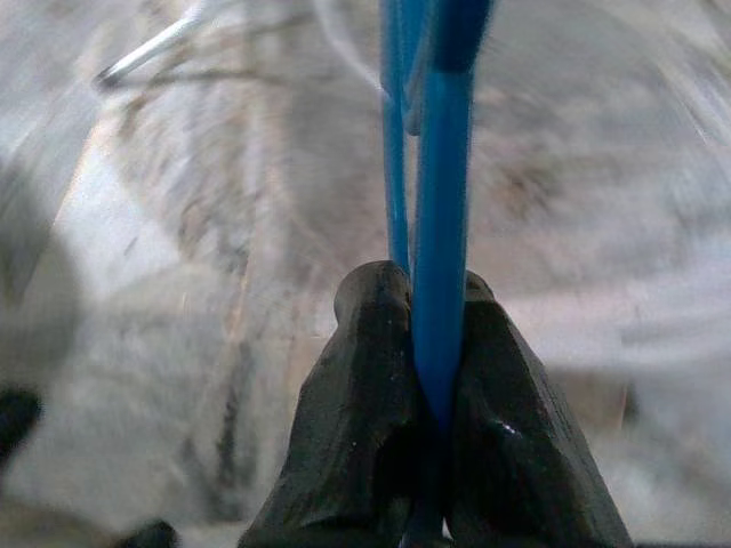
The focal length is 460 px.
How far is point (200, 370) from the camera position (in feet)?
2.365

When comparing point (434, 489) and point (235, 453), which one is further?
point (235, 453)

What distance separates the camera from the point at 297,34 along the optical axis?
101.2cm

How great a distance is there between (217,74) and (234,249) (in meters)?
0.376

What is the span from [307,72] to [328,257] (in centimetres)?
41.9

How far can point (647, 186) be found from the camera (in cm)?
117.6

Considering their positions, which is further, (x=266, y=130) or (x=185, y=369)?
(x=266, y=130)

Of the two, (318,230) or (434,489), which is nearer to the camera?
(434,489)

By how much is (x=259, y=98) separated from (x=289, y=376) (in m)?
0.548

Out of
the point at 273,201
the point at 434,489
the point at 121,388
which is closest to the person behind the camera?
the point at 434,489

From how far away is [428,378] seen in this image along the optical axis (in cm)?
6.4

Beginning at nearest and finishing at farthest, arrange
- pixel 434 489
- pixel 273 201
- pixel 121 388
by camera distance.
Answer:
pixel 434 489, pixel 121 388, pixel 273 201

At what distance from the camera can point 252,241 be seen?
0.819 meters

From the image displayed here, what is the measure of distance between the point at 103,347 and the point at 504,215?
0.778 m

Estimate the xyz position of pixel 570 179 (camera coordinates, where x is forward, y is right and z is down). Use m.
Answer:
(1.093, 0.490, -0.210)

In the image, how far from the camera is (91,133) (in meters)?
0.819

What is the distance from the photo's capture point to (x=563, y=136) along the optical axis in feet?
3.754

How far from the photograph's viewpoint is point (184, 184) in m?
0.824

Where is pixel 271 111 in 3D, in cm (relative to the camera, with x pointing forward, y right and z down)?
(92.4, -18.0, -31.2)

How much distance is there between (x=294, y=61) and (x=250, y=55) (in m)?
0.089

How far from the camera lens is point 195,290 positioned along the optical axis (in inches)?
30.03

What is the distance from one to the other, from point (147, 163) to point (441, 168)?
0.871m

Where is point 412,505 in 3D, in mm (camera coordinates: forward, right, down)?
(61, 7, 31)
